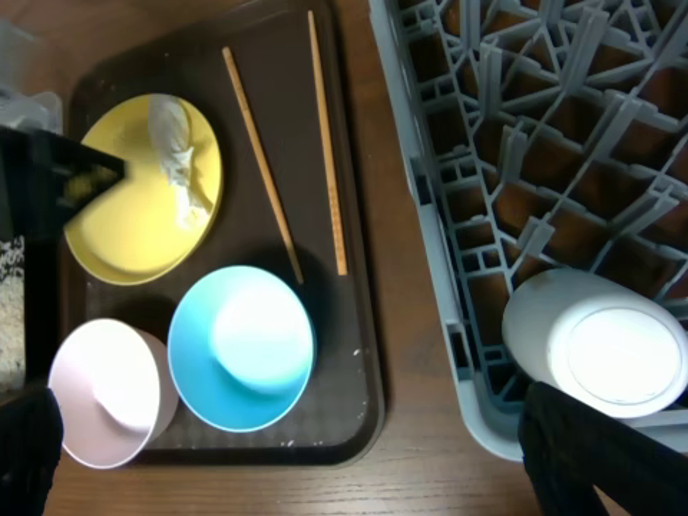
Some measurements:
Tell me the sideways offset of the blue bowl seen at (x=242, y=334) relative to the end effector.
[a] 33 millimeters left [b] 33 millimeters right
a
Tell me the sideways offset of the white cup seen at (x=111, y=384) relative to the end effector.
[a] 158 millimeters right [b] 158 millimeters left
b
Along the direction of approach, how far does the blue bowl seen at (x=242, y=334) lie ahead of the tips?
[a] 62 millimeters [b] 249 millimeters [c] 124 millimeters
b
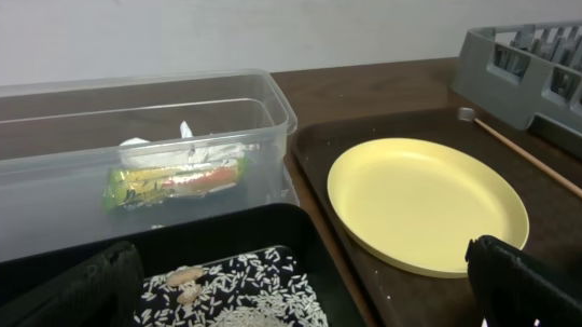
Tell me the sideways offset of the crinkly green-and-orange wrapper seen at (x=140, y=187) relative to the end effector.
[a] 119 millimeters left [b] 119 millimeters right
a
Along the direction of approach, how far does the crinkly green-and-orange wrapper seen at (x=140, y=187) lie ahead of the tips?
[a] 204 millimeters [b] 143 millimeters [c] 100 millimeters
b
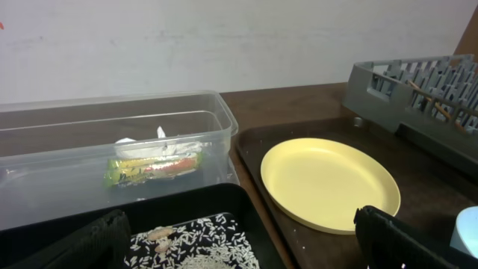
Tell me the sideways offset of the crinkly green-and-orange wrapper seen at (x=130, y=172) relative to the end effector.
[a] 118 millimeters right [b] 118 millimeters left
b
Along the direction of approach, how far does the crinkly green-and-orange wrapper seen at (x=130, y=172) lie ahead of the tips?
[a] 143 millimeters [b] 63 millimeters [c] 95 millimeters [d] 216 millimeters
a
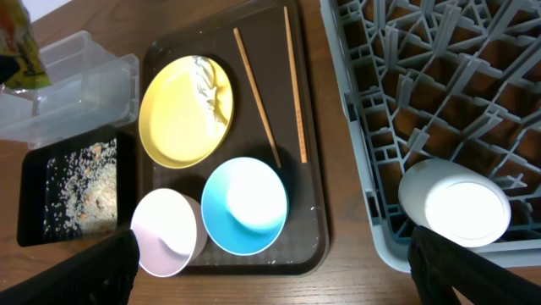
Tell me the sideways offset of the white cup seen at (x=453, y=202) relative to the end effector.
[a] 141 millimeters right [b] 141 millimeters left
a
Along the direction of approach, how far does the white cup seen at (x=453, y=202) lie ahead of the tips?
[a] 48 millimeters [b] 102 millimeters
b
